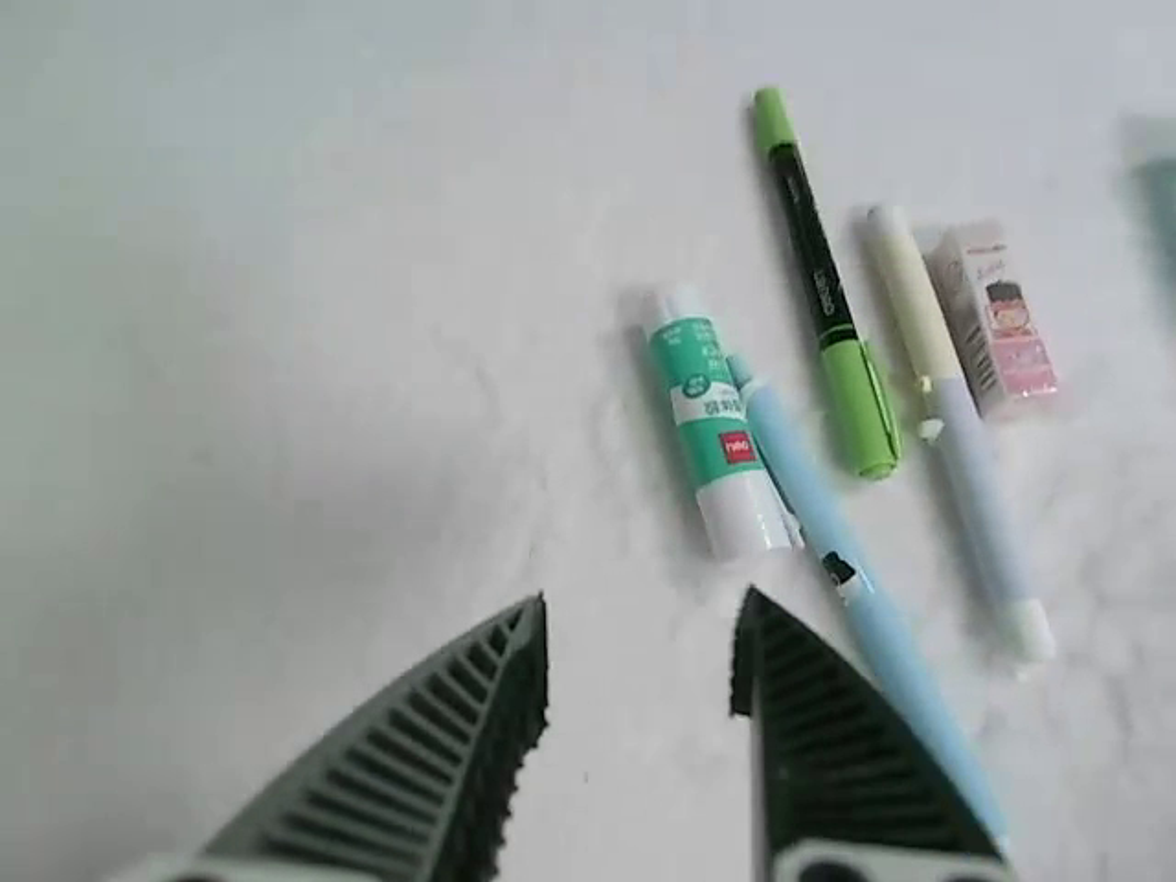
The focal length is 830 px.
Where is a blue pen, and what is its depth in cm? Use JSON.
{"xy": [884, 638], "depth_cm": 19.6}
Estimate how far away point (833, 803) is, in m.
0.084
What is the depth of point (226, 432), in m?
0.210
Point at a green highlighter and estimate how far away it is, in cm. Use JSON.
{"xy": [871, 440], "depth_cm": 20.1}
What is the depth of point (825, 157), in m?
0.228
